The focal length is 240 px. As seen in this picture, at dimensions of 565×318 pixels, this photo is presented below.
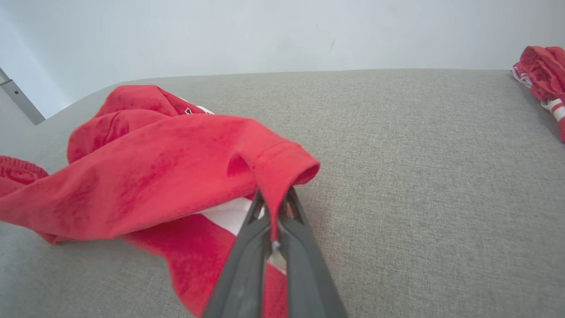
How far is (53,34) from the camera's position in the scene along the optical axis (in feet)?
2.649

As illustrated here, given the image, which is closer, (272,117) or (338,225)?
(338,225)

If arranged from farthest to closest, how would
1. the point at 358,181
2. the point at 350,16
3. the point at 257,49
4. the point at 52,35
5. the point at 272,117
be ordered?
the point at 52,35
the point at 257,49
the point at 350,16
the point at 272,117
the point at 358,181

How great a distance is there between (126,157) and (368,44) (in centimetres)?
51.7

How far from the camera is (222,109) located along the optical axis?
0.331 m

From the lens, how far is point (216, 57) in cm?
65.9

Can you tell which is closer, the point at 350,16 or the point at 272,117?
the point at 272,117

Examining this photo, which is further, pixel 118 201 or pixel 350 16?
pixel 350 16

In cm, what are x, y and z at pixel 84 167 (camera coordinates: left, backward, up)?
(13.2, -15.8, -0.5)

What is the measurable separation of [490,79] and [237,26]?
0.516 metres

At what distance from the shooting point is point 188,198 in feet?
0.474

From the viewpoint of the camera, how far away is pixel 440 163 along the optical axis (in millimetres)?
194

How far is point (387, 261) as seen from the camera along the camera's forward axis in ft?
0.468

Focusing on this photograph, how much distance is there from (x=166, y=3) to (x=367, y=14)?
0.482 m

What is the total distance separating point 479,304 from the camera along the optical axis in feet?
0.386

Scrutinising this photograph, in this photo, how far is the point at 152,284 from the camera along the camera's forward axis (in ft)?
0.529

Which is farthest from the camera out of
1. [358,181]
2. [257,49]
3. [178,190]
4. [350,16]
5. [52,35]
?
[52,35]

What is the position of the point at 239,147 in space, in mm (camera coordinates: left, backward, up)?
(24, -138, 7)

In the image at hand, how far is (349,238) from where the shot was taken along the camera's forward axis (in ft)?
0.518

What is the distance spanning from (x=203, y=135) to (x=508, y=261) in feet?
0.661

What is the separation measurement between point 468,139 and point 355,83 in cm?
17.1

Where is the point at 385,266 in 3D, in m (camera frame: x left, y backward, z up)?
(-0.063, -0.141, -0.066)

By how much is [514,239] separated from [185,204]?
204mm
